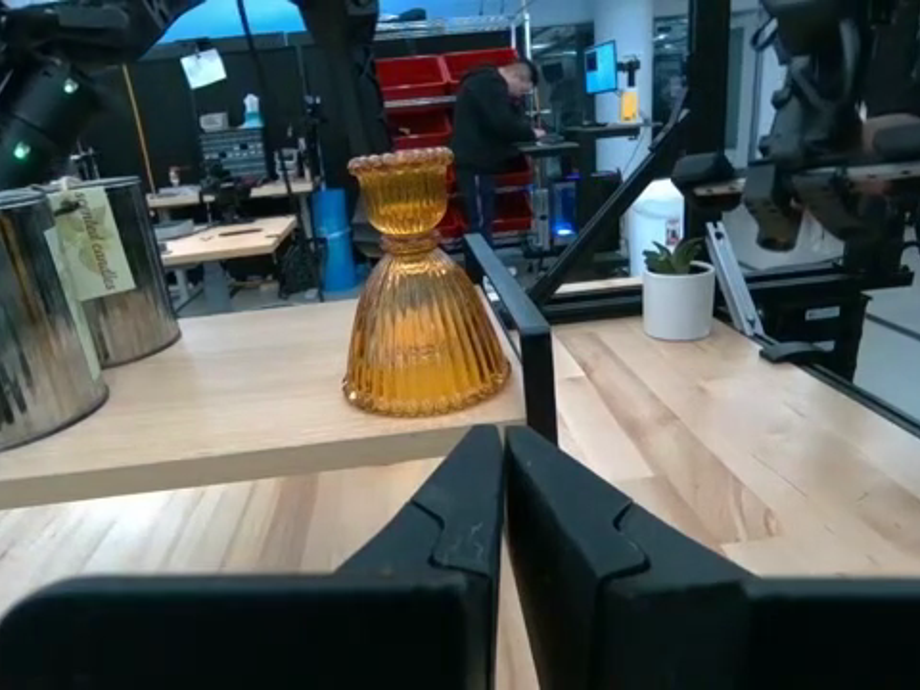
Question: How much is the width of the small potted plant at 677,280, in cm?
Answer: 7.5 centimetres

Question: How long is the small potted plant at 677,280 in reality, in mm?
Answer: 108 millimetres

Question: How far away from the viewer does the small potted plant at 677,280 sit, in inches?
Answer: 26.3 inches

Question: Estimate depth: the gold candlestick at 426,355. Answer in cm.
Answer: 22.4 centimetres

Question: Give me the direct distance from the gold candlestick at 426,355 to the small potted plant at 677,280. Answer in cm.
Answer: 51.9 centimetres

